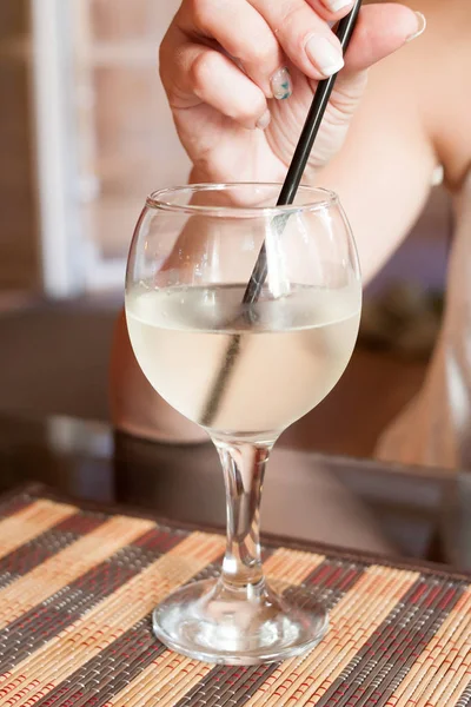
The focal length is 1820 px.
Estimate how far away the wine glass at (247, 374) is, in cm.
65.3
